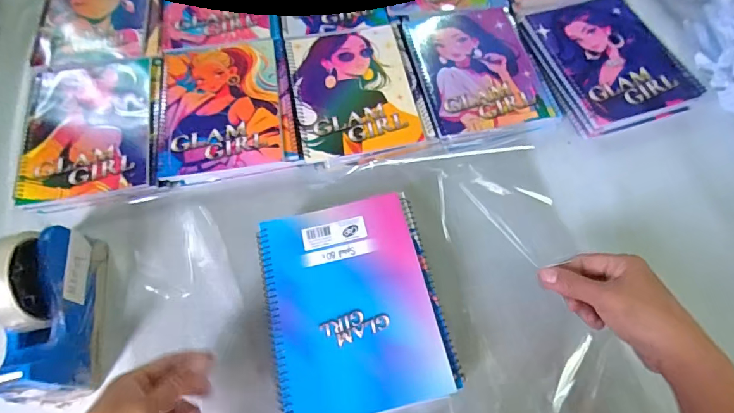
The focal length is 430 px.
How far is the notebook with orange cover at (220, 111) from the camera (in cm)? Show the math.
Endpoints: (220, 45), (220, 177)
True span ≈ 16.7 cm
Apparent span = 177 − 45 = 132 px
Distance from the camera = focal length × true span / apparent span = 430 × 16.7 / 132 = 54.4 cm
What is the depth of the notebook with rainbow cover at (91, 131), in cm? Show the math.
Endpoints: (84, 63), (84, 194)
True span ≈ 16.3 cm
Apparent span = 194 − 63 = 131 px
Distance from the camera = focal length × true span / apparent span = 430 × 16.3 / 131 = 53.5 cm
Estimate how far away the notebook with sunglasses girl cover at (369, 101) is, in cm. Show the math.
Endpoints: (296, 119), (423, 100)
True span ≈ 16.5 cm
Apparent span = √((423 − 296)² + (119 − 100)²) = 128 px
Distance from the camera = focal length × true span / apparent span = 430 × 16.5 / 128 = 55.4 cm
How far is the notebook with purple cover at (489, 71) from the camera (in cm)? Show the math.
Endpoints: (458, 10), (497, 129)
True span ≈ 16.4 cm
Apparent span = √((497 − 458)² + (129 − 10)²) = 125 px
Distance from the camera = focal length × true span / apparent span = 430 × 16.4 / 125 = 56.4 cm
